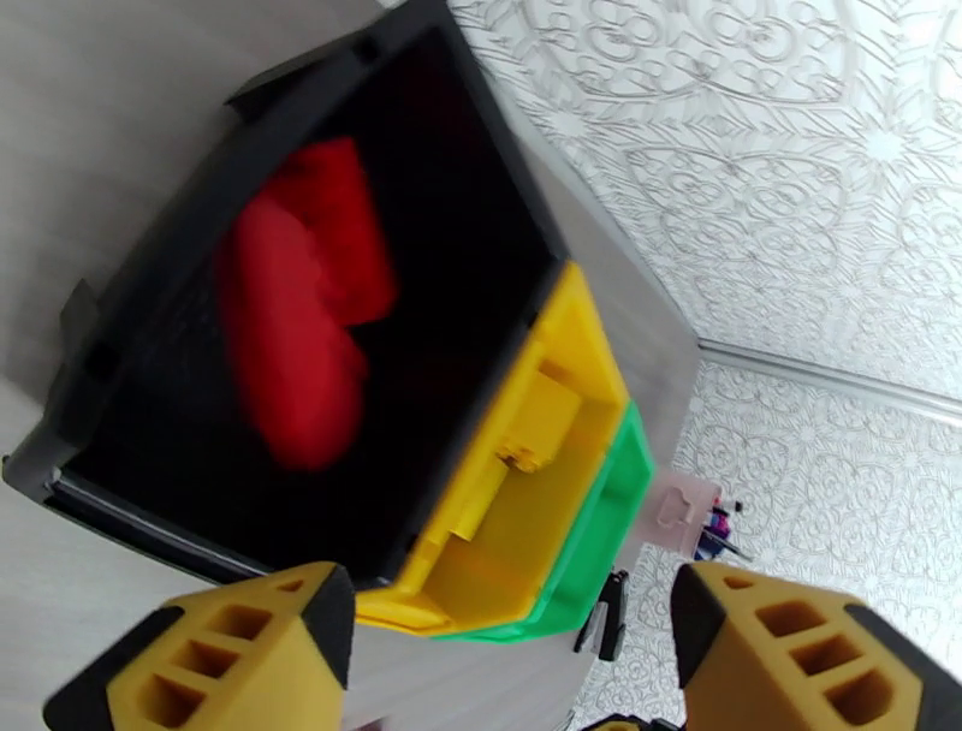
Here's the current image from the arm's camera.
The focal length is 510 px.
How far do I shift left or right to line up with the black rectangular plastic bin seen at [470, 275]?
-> left 12 millimetres
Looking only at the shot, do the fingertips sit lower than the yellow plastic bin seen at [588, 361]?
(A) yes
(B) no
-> A
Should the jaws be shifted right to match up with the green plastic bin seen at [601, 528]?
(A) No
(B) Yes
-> B
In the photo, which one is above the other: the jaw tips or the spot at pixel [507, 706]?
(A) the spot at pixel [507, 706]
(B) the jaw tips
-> B
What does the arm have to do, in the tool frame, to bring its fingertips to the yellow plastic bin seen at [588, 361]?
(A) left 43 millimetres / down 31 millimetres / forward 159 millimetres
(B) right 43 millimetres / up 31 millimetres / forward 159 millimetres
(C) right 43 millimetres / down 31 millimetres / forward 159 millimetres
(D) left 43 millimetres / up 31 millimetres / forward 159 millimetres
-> C
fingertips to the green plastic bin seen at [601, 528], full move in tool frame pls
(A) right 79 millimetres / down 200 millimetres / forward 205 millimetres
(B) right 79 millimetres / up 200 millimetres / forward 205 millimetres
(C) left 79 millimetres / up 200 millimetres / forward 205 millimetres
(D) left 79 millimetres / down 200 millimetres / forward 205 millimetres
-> A
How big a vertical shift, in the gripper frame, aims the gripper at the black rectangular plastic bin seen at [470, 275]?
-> up 19 millimetres
